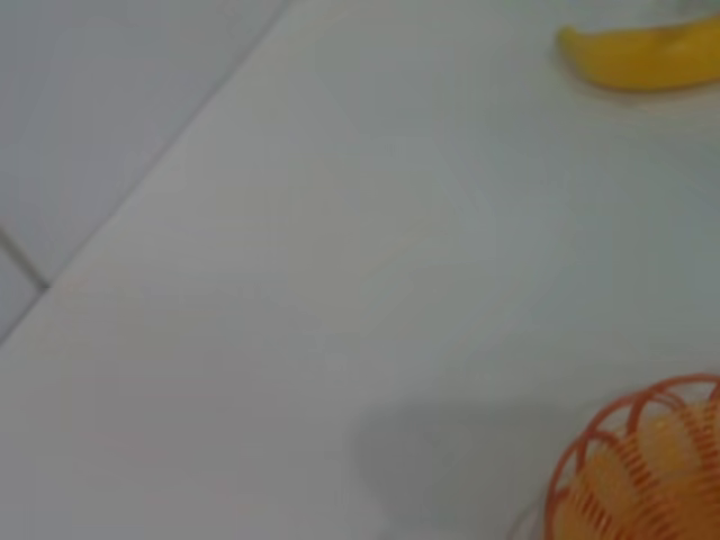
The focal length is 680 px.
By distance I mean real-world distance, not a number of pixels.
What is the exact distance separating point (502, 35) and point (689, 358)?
1.024ft

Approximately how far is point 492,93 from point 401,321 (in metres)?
0.206

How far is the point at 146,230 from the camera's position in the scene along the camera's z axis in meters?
0.500

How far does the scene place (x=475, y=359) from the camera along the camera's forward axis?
1.220ft

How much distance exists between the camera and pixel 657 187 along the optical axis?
41.7 cm

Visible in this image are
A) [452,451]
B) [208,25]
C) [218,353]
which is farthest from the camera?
[208,25]

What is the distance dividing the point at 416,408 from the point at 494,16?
35.8 centimetres

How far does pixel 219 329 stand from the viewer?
427mm

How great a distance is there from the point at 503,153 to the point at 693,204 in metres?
0.122

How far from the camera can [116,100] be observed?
0.481m

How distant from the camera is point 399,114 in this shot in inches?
20.34

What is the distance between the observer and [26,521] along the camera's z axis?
374mm

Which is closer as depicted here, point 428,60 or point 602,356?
point 602,356

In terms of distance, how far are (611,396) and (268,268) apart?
222mm

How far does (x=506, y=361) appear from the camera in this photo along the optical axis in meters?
0.367

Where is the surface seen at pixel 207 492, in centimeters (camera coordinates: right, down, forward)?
(-7.6, 11.4, 36.0)

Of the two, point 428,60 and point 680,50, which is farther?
point 428,60

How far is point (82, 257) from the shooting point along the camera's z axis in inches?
19.59

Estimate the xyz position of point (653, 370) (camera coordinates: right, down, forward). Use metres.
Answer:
(0.150, 0.049, 0.345)

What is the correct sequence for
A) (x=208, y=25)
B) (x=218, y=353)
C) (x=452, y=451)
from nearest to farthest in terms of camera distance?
(x=452, y=451)
(x=218, y=353)
(x=208, y=25)

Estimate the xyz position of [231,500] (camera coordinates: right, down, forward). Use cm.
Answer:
(-6.2, 11.7, 35.4)

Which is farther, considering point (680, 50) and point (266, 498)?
point (680, 50)

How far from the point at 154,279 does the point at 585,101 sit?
320mm
